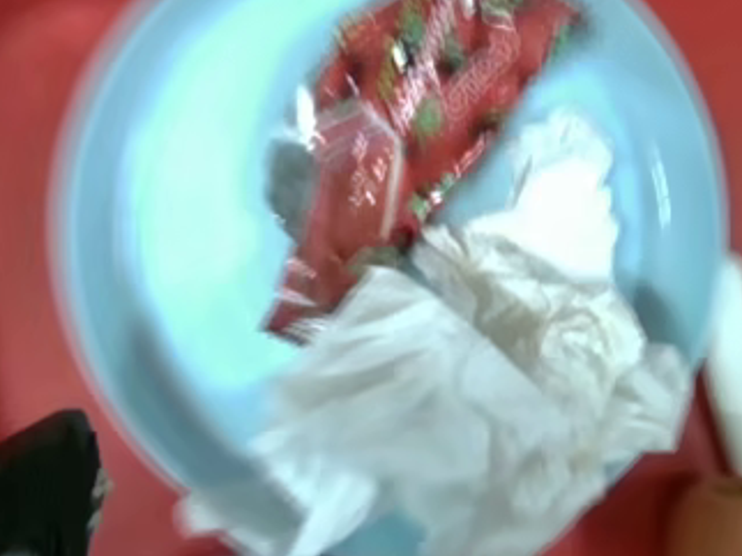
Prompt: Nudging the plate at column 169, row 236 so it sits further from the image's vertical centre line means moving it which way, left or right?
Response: Left.

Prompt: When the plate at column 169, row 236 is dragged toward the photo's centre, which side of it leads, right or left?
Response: Right.

